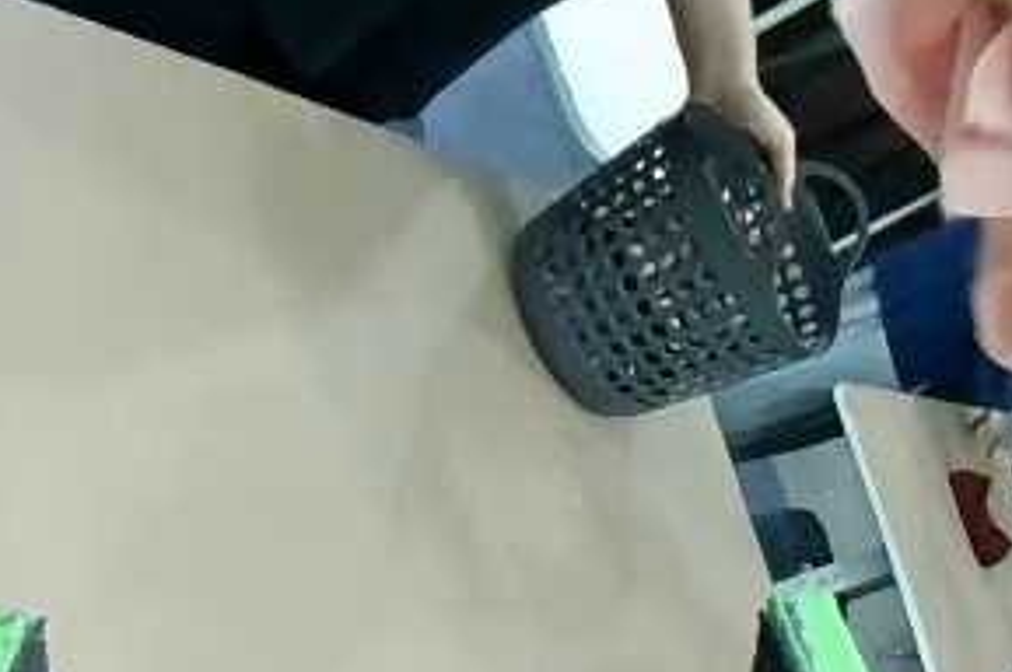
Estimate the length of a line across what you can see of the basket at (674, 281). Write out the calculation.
Actual size ≈ 20.3 cm
Opposite edges: (620, 155), (762, 368)
Size in pixels = √((762 − 620)² + (368 − 155)²) = 256 px
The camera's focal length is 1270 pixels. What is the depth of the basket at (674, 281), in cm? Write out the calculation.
Distance = focal length × actual size ÷ size in pixels = 1270 × 20.3 ÷ 256 = 100.7 cm
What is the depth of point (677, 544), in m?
1.08
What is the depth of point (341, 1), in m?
0.87
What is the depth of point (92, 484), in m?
0.62
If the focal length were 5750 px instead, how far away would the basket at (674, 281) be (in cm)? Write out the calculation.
Distance = focal length × actual size ÷ size in pixels = 5750 × 20.3 ÷ 256 = 456.0 cm
